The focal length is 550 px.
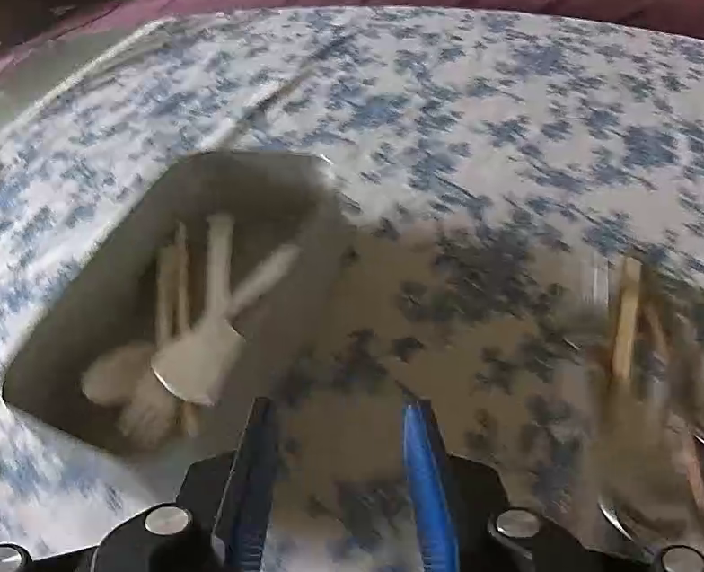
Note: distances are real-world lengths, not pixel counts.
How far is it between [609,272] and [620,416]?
0.317 feet

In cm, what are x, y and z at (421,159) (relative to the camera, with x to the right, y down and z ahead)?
(5.2, -9.4, 40.1)

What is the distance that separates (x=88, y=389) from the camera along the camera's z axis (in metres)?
0.261

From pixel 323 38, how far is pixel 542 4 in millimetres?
559

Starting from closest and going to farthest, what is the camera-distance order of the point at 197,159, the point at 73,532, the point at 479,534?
the point at 479,534 < the point at 73,532 < the point at 197,159

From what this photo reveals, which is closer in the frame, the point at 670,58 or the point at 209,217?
the point at 209,217

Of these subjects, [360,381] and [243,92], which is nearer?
[360,381]

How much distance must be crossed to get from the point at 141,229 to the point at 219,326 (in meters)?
0.086

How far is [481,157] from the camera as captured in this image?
1.294 feet

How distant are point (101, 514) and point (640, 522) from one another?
0.817ft

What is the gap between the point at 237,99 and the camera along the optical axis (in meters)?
0.517

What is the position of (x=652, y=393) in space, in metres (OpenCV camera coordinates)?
(0.149, 0.053, 0.241)

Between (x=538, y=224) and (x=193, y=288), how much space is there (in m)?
0.218

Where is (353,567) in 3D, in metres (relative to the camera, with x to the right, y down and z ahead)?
(0.001, 0.117, 0.208)

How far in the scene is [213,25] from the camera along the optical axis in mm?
702

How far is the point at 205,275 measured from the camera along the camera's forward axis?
33.3 centimetres

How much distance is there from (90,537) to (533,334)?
0.247 metres

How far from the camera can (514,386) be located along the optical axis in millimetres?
259

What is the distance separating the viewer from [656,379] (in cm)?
24.6

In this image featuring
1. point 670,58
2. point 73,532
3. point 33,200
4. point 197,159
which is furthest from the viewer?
point 670,58

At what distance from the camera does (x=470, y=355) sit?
27.6cm

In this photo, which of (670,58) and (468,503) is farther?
(670,58)

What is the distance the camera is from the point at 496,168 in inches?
15.04
